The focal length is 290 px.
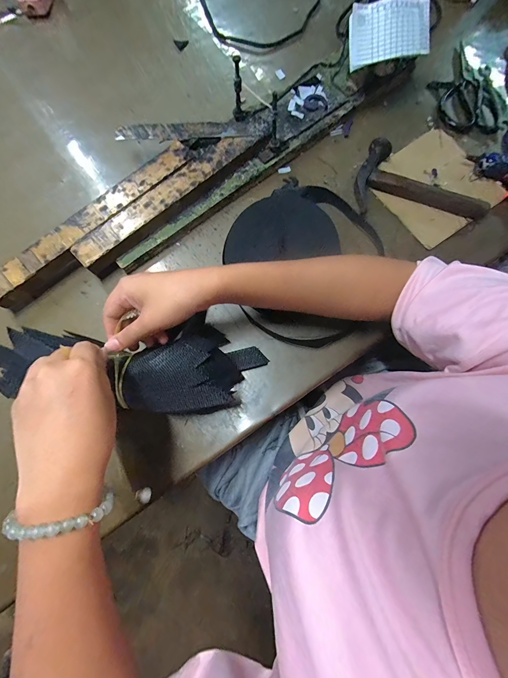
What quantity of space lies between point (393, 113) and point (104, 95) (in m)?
0.49

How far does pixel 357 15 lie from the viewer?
1.244 feet

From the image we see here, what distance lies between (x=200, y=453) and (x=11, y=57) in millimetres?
783

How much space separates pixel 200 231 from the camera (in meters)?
0.43

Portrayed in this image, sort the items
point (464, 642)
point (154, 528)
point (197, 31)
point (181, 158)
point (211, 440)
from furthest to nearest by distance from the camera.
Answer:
point (154, 528) → point (197, 31) → point (181, 158) → point (211, 440) → point (464, 642)

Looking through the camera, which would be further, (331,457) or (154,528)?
(154,528)

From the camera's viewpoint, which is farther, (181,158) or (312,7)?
(312,7)

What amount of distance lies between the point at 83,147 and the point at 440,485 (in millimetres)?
635

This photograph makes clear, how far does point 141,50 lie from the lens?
518 mm

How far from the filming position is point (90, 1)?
581 millimetres

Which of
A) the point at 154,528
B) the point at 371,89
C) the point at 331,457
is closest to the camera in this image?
the point at 331,457

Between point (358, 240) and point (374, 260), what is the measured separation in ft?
0.47

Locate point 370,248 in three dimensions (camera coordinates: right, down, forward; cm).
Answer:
(17.3, -13.4, 42.6)

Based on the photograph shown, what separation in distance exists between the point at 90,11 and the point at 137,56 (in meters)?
0.19

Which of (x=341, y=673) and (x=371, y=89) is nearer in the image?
(x=341, y=673)

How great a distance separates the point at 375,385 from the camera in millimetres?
381

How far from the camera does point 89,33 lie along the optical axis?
0.55 metres

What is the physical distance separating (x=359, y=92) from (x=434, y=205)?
22.5 cm

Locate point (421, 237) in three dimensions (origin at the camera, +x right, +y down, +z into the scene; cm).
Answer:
(24.4, -14.8, 41.7)

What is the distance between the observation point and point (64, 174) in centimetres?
45.7

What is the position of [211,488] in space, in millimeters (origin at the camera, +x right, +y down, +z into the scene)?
(-74, 263, 506)

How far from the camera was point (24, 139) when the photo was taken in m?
0.48

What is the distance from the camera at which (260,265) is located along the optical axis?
0.28m
